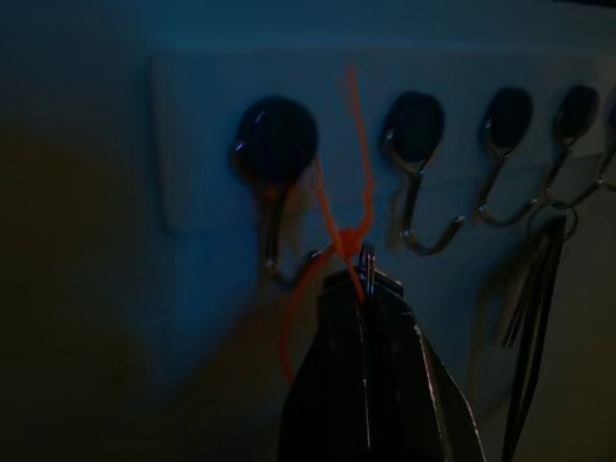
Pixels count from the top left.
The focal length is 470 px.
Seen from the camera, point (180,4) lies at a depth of 7.4 cm.
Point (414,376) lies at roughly 7.2 cm from the camera.
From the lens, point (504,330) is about 19.0 cm away.
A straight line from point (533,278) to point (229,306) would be 13.0 cm long.
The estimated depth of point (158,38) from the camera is 7.4 cm.
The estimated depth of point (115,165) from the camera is 7.8 cm.
